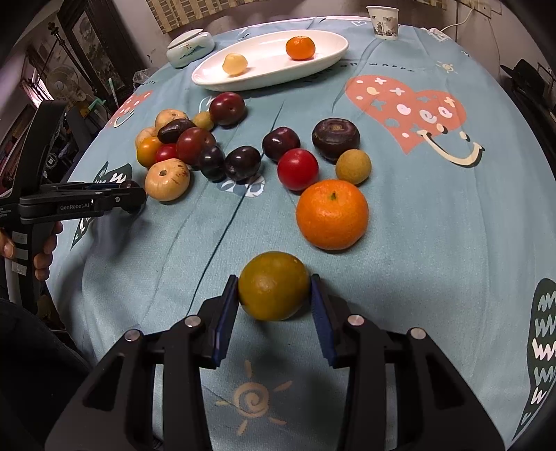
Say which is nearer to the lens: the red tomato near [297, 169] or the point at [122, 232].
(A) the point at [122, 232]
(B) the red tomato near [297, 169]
B
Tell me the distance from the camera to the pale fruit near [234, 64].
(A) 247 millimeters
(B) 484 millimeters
A
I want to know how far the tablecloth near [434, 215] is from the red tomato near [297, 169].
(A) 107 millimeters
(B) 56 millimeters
A
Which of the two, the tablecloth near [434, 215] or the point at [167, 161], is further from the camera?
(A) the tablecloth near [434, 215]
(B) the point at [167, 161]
B
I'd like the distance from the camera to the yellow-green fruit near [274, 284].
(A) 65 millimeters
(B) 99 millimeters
B
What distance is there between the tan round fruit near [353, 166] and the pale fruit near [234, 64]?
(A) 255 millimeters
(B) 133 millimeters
A
